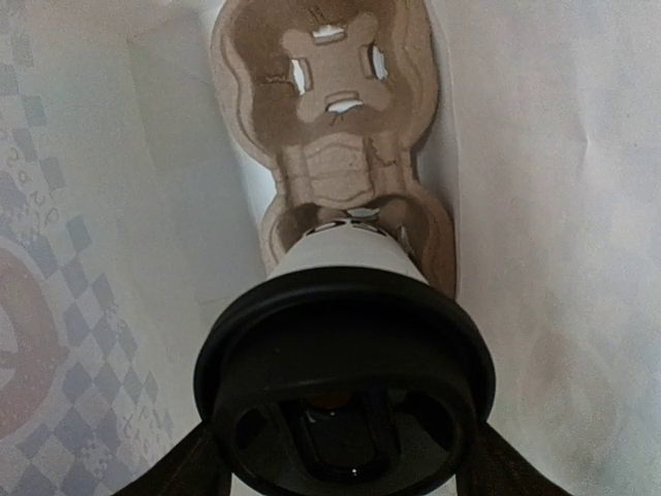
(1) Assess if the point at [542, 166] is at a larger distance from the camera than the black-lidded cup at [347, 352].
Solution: yes
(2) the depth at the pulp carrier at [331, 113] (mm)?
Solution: 167
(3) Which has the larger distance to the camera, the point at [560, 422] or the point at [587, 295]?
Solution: point at [560, 422]
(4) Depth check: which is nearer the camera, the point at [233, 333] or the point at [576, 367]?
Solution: point at [233, 333]
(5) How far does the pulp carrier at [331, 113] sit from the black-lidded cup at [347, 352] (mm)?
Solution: 136
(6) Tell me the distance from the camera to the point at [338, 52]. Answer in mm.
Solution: 156
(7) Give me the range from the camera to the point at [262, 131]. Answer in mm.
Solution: 167
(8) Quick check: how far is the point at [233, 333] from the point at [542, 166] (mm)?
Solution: 161
